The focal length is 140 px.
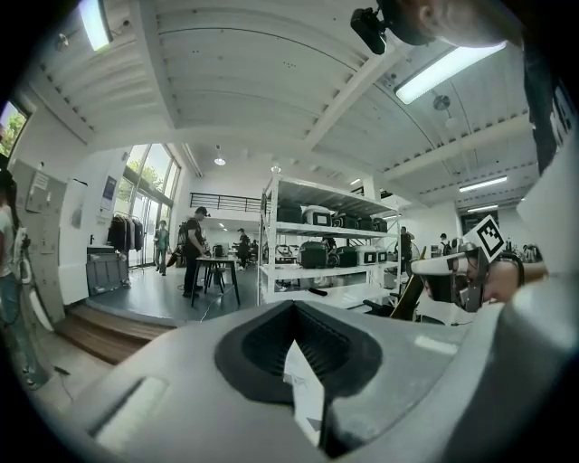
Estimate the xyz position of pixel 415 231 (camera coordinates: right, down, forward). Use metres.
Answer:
(4.771, -0.053, 4.144)

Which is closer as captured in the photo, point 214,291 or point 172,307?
point 172,307

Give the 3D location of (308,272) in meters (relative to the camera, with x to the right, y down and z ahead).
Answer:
(0.158, 0.355, 1.164)

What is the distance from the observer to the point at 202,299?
1.89 metres

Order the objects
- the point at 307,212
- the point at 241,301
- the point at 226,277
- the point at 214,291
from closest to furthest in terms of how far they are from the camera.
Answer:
the point at 307,212 < the point at 241,301 < the point at 214,291 < the point at 226,277

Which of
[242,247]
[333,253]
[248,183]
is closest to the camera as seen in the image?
[333,253]

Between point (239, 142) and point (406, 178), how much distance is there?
354.7cm

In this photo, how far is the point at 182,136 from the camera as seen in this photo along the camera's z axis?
130.8 cm

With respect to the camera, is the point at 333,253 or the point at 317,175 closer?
the point at 333,253

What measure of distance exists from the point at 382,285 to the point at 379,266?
0.33 m

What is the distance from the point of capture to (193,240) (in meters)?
2.13

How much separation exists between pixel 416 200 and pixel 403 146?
2.60 m

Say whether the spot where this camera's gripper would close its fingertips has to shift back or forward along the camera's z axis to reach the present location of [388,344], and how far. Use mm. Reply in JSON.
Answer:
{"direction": "back", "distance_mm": 64}

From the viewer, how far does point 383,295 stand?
1445mm

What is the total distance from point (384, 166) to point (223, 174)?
6.59 metres

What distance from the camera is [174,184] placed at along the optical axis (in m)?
4.54

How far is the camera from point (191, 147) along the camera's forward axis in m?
4.21

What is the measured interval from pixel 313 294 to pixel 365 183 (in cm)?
228.0

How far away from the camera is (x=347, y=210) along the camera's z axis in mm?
1981

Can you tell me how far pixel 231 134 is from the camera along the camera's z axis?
4.869ft

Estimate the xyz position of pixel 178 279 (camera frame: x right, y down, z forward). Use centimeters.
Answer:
(-271.6, 115.2, 265.5)

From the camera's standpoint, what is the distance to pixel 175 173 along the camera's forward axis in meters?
4.56

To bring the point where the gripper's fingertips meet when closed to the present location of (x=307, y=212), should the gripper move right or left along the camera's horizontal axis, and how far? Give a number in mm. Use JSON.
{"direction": "right", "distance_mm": 158}

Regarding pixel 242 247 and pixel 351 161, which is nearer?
pixel 351 161

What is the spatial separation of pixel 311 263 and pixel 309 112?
178.2 cm

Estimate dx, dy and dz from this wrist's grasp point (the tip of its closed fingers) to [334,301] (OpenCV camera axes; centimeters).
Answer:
(46.7, 70.7, 125.5)

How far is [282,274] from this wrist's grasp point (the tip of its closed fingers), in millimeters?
1025
